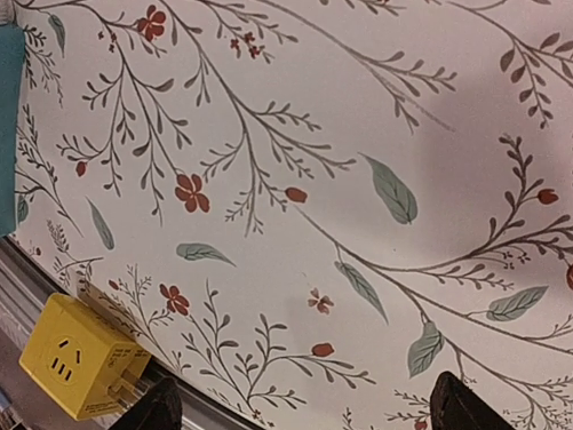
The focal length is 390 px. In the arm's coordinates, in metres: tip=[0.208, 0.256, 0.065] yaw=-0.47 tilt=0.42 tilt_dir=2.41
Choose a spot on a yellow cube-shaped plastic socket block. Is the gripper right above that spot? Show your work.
Yellow cube-shaped plastic socket block: pixel (77, 356)
Where the gripper would land: (364, 291)
Gap right in the image ≈ -0.154 m
Gap up in the image ≈ -0.067 m
Image right, in the arm's axes = (cos(yaw), sin(yaw)) = (cos(-0.47), sin(-0.47)) = (0.892, -0.453)
Image up, in the arm's axes = (-sin(yaw), cos(yaw)) = (0.453, 0.892)
Move = gap right * image right + gap up * image up = -0.154 * (0.892, -0.453) + (-0.067) * (0.453, 0.892) = (-0.168, 0.010) m
New position = tip + move = (0.208, 0.256) + (-0.168, 0.010) = (0.040, 0.266) m
Distance to move = sqrt((-0.168)^2 + 0.010^2) = 0.168 m
Lined up (within 0.02 m)? 0.168 >= 0.02, so no
